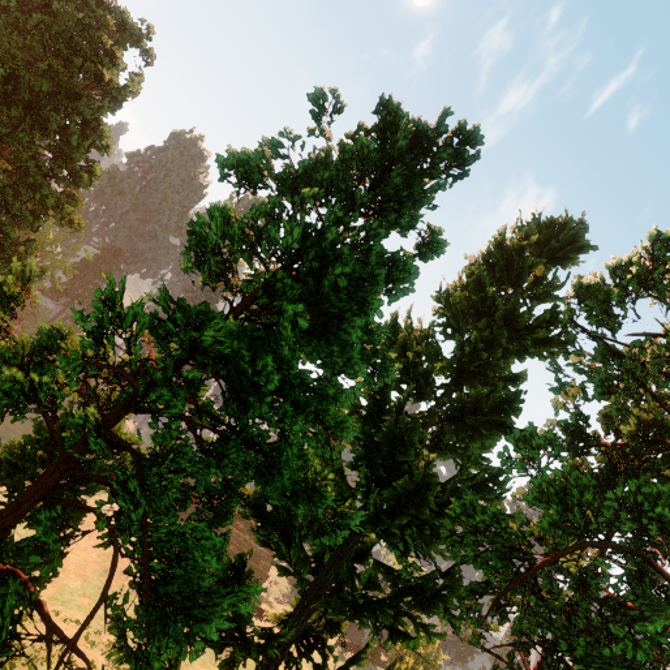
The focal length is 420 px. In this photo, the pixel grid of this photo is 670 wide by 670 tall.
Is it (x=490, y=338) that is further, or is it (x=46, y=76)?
(x=46, y=76)

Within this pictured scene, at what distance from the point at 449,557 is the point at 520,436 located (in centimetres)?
613

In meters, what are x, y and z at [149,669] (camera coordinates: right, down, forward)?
(-2.99, 5.42, 6.60)

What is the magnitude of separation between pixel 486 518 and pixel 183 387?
28.0 feet

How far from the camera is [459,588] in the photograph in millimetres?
11681

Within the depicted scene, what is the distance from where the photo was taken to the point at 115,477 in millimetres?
8448

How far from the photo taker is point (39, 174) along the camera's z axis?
25.1 meters

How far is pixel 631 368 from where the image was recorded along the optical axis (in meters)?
13.9

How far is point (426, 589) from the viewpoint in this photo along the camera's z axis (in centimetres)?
1262

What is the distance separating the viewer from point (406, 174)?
9772 millimetres

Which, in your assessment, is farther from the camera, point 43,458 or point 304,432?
point 43,458

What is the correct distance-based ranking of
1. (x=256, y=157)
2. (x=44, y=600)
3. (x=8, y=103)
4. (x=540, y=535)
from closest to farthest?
(x=256, y=157) → (x=540, y=535) → (x=8, y=103) → (x=44, y=600)

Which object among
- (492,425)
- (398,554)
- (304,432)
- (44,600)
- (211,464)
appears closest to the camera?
(304,432)

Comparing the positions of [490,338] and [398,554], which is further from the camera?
[490,338]

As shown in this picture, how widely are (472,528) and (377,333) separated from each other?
26.3 ft

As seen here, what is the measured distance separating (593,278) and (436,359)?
6.53 meters

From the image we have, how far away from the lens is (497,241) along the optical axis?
707 inches

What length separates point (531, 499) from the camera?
11605 millimetres

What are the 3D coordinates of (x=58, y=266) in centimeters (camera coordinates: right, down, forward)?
(-3884, -946, 6091)

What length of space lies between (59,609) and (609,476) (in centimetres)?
3615

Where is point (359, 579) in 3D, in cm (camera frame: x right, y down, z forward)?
(105, 1041, 1719)

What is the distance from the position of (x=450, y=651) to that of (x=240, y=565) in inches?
3363

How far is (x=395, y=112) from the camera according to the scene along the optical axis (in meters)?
10.9
